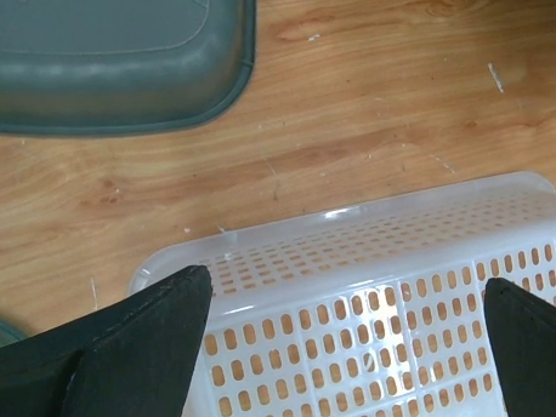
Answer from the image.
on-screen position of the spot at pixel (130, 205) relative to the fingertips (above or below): Above.
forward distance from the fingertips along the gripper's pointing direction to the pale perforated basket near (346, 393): 0.9 centimetres.
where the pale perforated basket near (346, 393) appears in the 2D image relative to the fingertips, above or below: Below.
